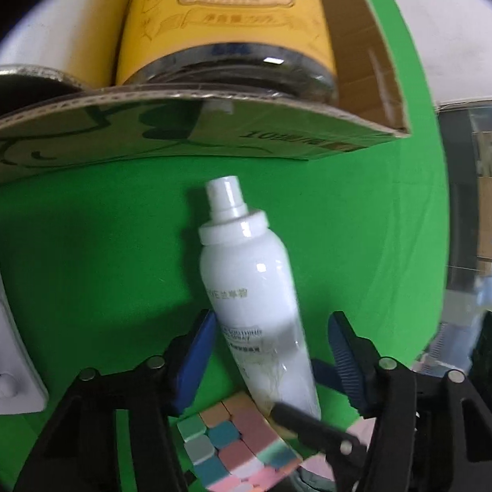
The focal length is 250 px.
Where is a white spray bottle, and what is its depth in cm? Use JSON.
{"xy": [258, 313], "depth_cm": 10.7}
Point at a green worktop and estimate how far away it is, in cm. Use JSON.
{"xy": [370, 233], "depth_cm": 23.3}
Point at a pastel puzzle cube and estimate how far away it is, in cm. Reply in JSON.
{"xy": [239, 448], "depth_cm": 11.2}
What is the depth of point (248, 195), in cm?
14.6
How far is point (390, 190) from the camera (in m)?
0.251
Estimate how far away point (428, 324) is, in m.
0.417
